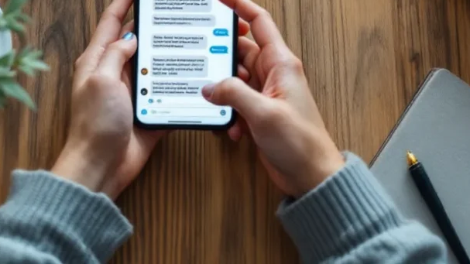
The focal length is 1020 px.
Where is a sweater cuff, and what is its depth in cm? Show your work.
Location: (66, 210)
Endpoints: (12, 187), (127, 238)
Size in the image = √((127 − 12)² + (238 − 187)²) = 126 px
Actual size ≈ 8.7 cm
Distance = focal length × actual size / size in the image = 1020 × 8.7 / 126 = 70.4 cm
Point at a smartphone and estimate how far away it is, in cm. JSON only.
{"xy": [183, 22], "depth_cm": 77.1}
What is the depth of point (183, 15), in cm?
77.2
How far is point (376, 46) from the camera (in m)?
0.790
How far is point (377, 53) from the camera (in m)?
0.789
